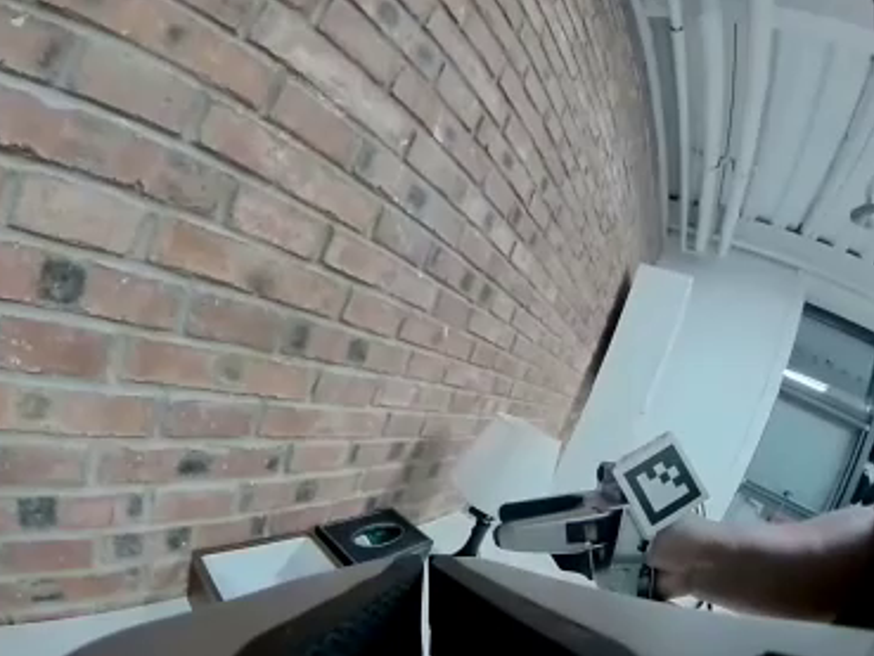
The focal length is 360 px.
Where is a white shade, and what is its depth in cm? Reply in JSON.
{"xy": [510, 460], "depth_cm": 66.6}
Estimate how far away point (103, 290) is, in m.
0.253
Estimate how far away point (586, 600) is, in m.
0.076
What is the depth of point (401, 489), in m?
0.760
